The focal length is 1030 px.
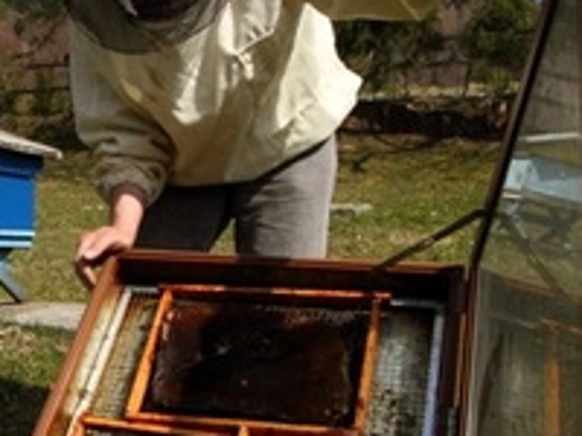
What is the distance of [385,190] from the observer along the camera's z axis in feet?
40.1

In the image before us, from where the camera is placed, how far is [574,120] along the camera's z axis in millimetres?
1223

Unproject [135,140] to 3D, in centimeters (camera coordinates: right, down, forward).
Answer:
(-35, -17, 230)

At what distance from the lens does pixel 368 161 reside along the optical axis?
14.4 meters

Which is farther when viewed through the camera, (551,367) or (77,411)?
(77,411)

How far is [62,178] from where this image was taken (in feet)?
45.8

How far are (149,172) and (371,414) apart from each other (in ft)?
2.61

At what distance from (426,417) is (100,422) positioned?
0.56 meters

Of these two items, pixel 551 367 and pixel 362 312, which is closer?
pixel 551 367

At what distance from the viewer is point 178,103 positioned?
2151 mm

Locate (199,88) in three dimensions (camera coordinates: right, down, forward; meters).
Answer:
(-0.19, -0.27, 2.14)

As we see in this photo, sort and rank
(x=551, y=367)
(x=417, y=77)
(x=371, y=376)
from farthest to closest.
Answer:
(x=417, y=77), (x=371, y=376), (x=551, y=367)

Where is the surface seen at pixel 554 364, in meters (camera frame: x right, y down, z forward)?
(0.26, 0.15, 1.12)

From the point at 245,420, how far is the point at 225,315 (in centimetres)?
25

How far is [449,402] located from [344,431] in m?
0.17

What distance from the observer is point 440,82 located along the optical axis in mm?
16589

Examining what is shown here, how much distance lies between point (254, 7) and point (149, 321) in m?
0.64

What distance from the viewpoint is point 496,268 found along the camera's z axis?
172 centimetres

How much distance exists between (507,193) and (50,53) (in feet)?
66.5

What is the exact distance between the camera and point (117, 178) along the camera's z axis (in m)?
2.28

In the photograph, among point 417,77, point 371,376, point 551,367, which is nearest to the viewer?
point 551,367

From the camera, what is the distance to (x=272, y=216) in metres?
2.42

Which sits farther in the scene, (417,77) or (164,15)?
(417,77)
